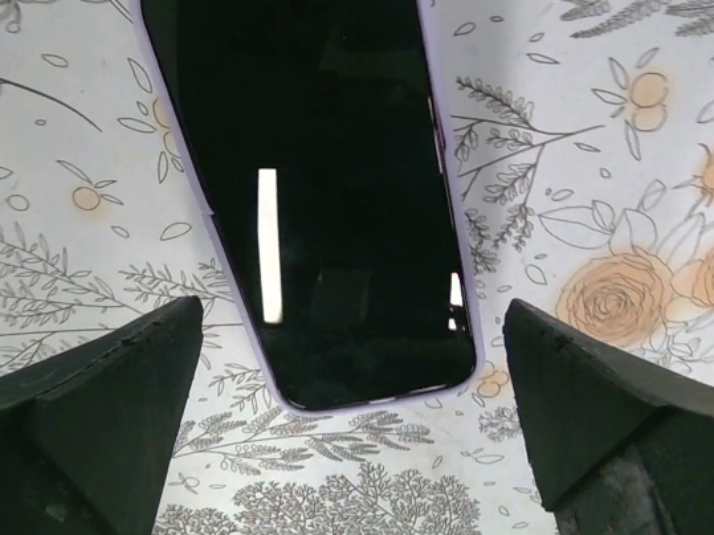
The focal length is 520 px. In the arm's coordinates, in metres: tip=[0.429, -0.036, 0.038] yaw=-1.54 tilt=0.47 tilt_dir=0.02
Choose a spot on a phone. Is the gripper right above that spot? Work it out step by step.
Phone: pixel (284, 29)
Spot straight below the gripper: (349, 282)
Offset right in the picture ≈ -0.018 m
Offset up in the picture ≈ 0.074 m
Picture right, in the arm's axes = (cos(yaw), sin(yaw)) = (cos(-1.54), sin(-1.54)) = (0.031, -1.000)
Picture up, in the arm's axes = (-sin(yaw), cos(yaw)) = (1.000, 0.031)
Move = offset right × picture right + offset up × picture up = -0.018 × (0.031, -1.000) + 0.074 × (1.000, 0.031) = (0.073, 0.020) m
New position = tip + move = (0.429, -0.036) + (0.073, 0.020) = (0.502, -0.016) m
Distance to move = √(0.073² + 0.020²) = 0.076 m
Lined up (within 0.02 m)? 0.076 ≥ 0.02, so no
